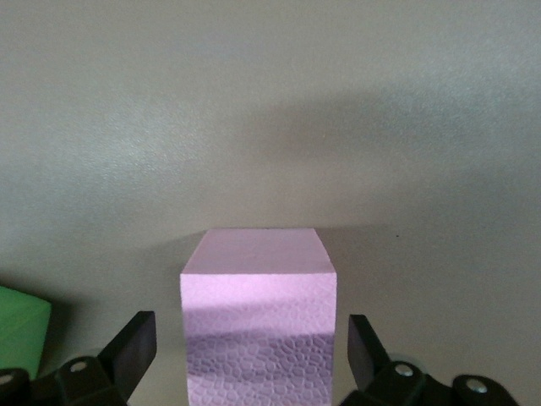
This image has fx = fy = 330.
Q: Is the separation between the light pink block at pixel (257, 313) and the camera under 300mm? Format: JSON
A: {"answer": true}
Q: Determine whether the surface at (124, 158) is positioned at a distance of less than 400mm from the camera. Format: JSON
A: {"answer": true}
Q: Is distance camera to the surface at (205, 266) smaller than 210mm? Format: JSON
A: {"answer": true}
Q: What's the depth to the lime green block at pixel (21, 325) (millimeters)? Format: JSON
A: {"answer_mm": 169}
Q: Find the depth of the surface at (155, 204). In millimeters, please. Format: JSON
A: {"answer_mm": 180}
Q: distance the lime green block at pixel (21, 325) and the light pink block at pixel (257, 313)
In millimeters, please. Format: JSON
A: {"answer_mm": 135}
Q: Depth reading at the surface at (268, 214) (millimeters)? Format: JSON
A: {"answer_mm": 181}
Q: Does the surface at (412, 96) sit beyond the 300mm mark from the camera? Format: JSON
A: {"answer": false}
